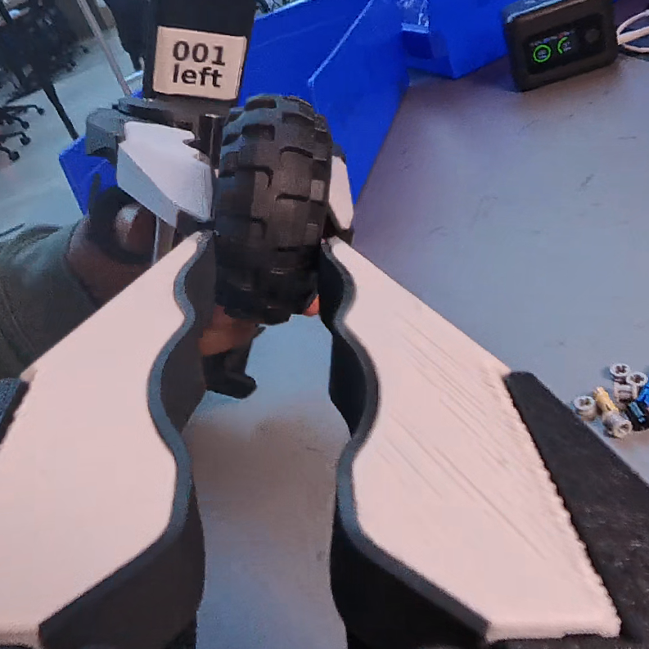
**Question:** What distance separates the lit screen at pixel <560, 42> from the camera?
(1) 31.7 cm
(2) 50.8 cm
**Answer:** (2)

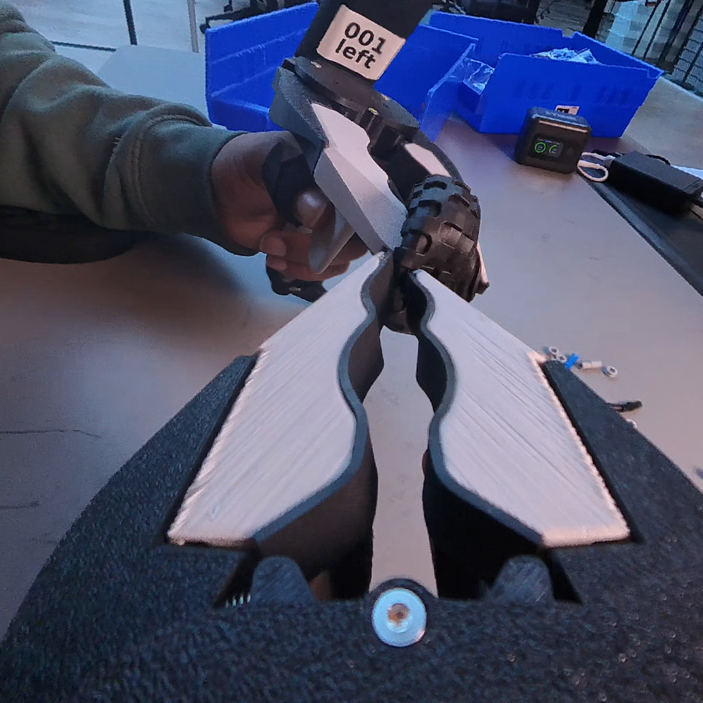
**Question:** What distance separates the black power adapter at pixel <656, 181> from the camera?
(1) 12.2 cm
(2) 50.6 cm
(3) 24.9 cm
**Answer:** (2)

